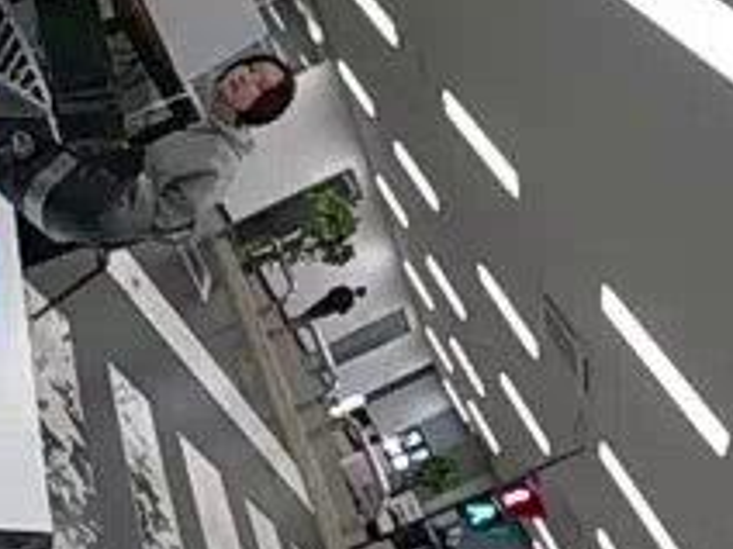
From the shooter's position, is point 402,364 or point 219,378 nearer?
point 219,378

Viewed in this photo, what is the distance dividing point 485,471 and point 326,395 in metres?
2.092

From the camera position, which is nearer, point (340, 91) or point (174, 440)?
point (174, 440)

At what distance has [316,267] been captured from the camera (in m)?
8.640

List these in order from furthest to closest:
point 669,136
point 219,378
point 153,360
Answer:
point 219,378, point 153,360, point 669,136

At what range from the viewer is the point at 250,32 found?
6.025 feet

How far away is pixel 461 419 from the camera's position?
28.770 ft

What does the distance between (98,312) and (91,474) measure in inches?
45.21

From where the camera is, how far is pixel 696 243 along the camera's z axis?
3677 mm

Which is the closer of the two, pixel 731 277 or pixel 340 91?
pixel 731 277

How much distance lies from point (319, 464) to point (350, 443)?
3.476 ft

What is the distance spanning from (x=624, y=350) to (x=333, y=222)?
4.162 meters

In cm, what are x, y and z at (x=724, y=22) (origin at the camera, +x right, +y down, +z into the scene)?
(124.0, -87.6, 273.2)

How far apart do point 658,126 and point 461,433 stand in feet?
18.922

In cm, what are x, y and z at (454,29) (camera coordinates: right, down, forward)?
(60.5, -171.5, 540.7)

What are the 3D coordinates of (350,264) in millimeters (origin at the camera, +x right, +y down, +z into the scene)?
(-197, -109, 8717)

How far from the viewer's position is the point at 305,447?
727.1 cm

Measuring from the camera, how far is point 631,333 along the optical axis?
185.82 inches

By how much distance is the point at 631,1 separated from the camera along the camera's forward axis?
3.182 m

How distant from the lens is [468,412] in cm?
875.4

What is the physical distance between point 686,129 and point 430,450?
5963mm

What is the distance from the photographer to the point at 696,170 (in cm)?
343.5

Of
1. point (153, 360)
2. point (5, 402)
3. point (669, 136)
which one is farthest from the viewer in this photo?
point (153, 360)
